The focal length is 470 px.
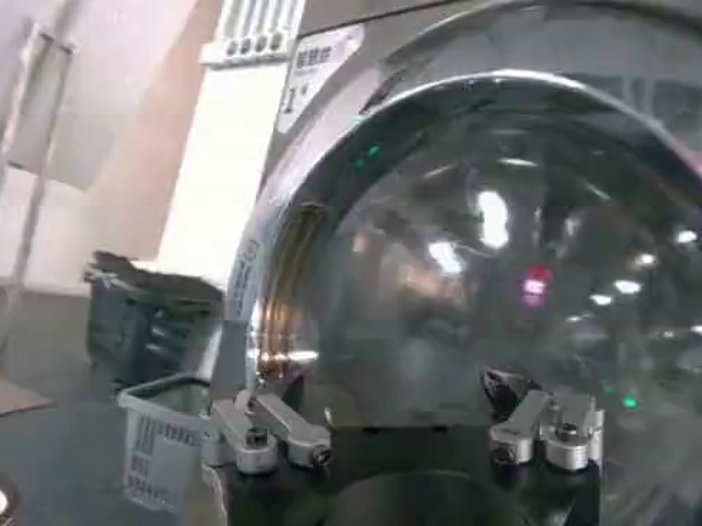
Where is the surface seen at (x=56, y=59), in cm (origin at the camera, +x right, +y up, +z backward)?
(-87.1, 60.3, -142.0)

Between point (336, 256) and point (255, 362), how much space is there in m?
0.137

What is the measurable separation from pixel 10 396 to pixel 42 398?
0.079 metres

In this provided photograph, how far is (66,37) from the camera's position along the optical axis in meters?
1.414

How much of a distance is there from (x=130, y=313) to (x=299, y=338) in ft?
4.496

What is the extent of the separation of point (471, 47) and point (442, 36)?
0.110 ft

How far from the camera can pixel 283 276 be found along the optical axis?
492 mm

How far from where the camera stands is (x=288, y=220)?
1.588 feet

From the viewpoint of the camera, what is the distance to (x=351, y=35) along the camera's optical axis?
1.682 feet

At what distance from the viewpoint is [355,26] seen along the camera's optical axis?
0.511 m

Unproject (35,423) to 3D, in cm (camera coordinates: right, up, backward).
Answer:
(-85.3, -43.5, -128.4)

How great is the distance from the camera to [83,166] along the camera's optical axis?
1684 millimetres

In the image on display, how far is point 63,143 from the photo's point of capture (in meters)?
1.577

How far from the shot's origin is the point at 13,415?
1309 millimetres

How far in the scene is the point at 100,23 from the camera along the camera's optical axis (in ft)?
4.854

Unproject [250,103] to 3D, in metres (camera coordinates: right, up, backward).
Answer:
(-0.446, 0.716, -2.128)
